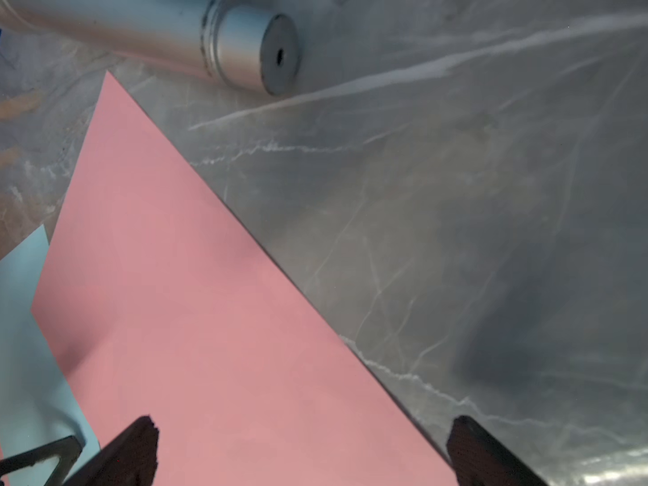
> Splitting the photo down the middle, which half would be safe to throw away if the part of the light blue paper at (34,406) is needed, right or left?
Right
> Which side, right or left, should the arm veer to avoid clipping the light blue paper at (34,406)?
Right
